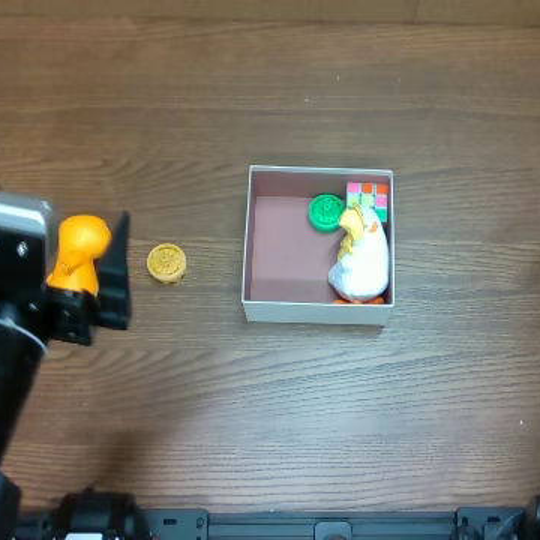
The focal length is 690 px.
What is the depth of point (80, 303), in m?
0.459
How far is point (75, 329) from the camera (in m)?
0.489
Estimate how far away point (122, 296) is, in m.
0.488
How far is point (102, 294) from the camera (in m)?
0.486
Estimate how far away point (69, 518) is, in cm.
67.5
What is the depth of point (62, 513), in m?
0.679
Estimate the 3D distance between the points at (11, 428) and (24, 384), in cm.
2.8
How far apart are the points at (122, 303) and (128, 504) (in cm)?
30.9
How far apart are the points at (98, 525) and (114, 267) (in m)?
0.325
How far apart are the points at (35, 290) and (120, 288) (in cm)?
5.7
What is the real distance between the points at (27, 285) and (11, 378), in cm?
6.5
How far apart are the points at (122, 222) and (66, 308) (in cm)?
8.6
